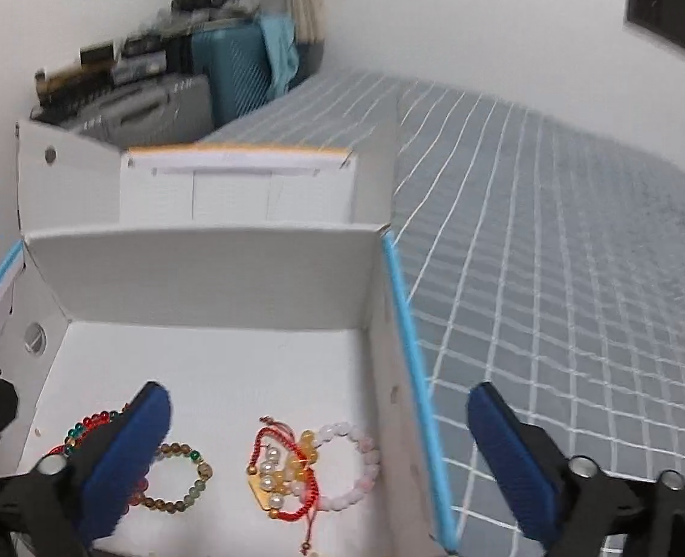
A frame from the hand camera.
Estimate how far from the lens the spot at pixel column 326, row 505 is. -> I'd say 9.1 in.
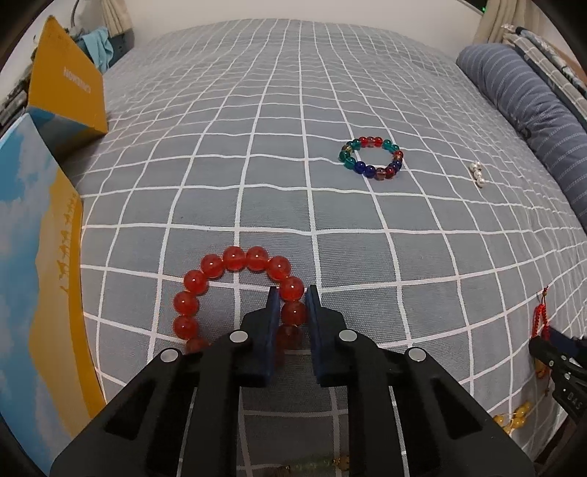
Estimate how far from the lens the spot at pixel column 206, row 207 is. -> I'd say 5.8 in.
